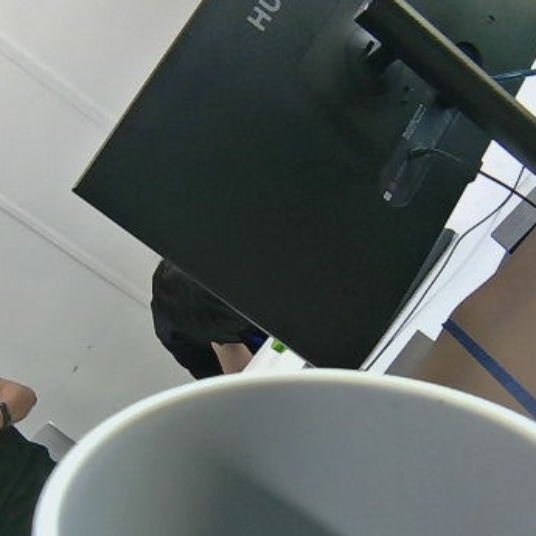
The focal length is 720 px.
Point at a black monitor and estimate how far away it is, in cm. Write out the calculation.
Pixel: (261, 163)
Edge pixels: (198, 7), (461, 189)
Apparent size = √((461 − 198)² + (189 − 7)²) = 320 px
Real size ≈ 31.2 cm
Depth = focal length × real size / apparent size = 720 × 31.2 / 320 = 70.2 cm
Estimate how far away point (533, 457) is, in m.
0.128
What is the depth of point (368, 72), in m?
0.682
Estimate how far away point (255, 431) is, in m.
0.147
